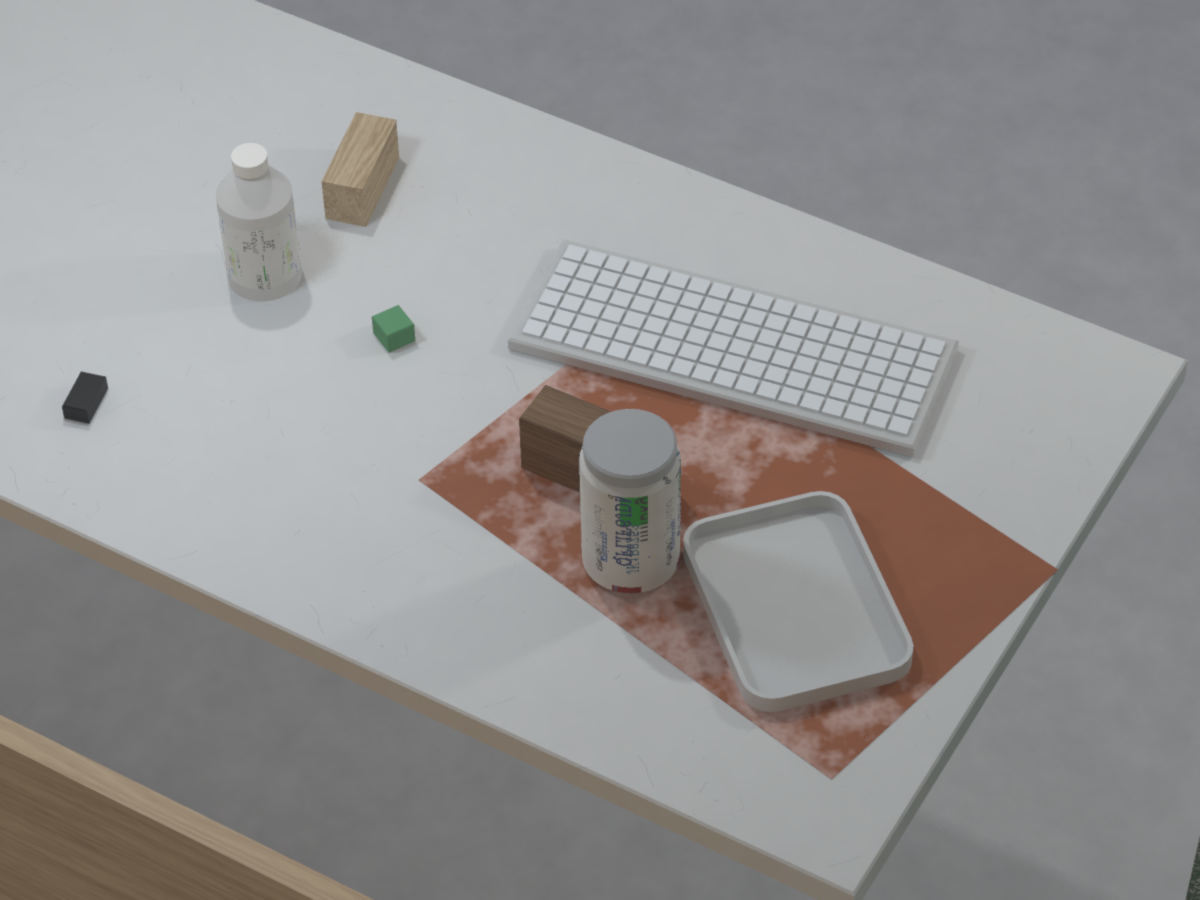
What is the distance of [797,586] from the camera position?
2504mm

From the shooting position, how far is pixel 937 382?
2633mm

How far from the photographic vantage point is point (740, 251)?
2.76 meters

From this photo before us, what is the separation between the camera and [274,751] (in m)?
3.37

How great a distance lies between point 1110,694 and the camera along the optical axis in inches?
134.21

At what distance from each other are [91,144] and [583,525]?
0.68 m

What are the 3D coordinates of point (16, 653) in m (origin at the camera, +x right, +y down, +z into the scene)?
(-0.639, 0.223, 3.466)

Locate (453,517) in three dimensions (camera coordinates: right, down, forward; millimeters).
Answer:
(-119, 55, 2561)

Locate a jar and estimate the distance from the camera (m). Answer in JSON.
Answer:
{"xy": [630, 501], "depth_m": 2.414}

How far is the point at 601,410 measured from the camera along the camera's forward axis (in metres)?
2.55

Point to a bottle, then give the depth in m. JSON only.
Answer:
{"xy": [258, 227], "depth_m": 2.660}

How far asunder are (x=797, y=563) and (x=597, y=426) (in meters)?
0.21

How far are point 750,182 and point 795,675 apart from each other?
158.3cm

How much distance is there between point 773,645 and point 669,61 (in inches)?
69.25

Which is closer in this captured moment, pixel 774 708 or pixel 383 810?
pixel 774 708

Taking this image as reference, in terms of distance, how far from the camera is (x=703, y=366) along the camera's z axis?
8.677 ft

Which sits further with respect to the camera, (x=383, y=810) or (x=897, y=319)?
(x=383, y=810)

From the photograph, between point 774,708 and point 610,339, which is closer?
point 774,708

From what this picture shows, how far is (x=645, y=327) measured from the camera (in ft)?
8.78
